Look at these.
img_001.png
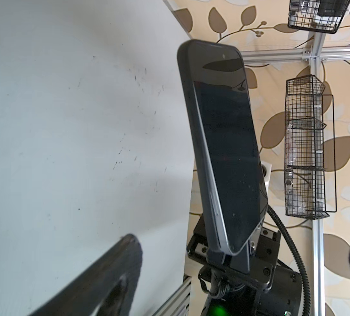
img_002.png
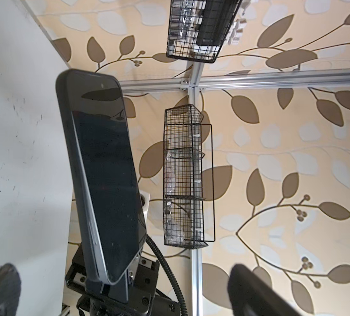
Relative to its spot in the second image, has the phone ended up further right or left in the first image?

Right.

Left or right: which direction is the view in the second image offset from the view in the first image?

Right.

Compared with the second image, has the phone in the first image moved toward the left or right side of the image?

Right.

